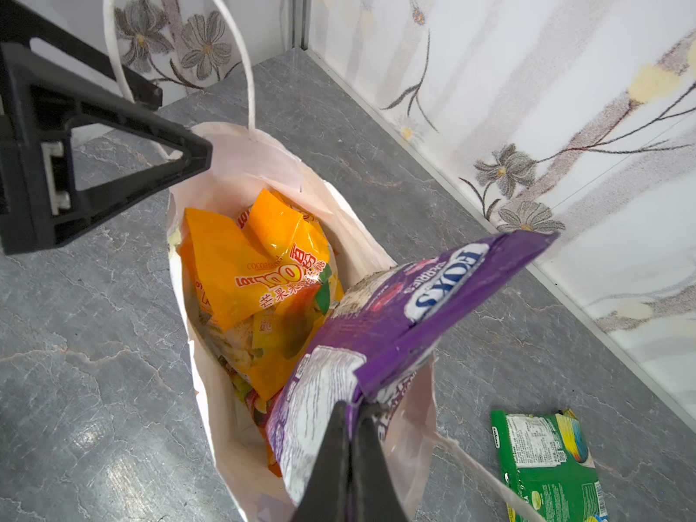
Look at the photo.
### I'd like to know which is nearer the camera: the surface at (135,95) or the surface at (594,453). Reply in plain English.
In this photo, of the surface at (135,95) and the surface at (594,453), the one closer to the camera is the surface at (135,95).

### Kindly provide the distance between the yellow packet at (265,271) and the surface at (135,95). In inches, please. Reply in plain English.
From the yellow packet at (265,271) to the surface at (135,95) it is 5.8 inches.

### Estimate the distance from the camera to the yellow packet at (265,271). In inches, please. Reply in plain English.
The yellow packet at (265,271) lies at roughly 10.5 inches from the camera.

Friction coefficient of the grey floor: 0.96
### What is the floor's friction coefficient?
It is 0.96.

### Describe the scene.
A gripper holds a purple packet over an open white bag that has orange packets inside. The bag stands on a grey marbled floor, with a green packet lying nearby. The pale walls behind are decorated with flowers and branches.

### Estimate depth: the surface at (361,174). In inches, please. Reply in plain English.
The camera is separated from the surface at (361,174) by 21.0 inches.

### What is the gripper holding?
It is holding a purple FOX'S packet.

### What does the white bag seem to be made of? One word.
Paper

